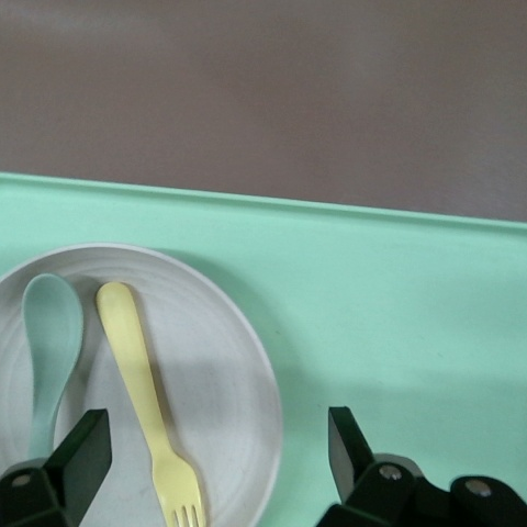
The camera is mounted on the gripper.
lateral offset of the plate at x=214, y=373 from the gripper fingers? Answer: Looks like 0.8cm left.
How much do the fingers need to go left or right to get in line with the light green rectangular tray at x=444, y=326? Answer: Estimate: 12.2cm right.
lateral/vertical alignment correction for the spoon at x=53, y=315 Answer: 9.7cm left and 2.3cm up, roughly.
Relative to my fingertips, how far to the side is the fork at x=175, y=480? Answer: Roughly 3.0cm left.
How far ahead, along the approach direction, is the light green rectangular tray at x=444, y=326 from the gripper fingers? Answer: 7.6cm more.
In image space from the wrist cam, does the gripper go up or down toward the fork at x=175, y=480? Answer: Down from the camera's view.
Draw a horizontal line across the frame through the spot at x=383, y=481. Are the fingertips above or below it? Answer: The fingertips appear above the spot at x=383, y=481 in the frame.
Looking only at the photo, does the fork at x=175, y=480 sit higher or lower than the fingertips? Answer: The fork at x=175, y=480 is lower in the photo.
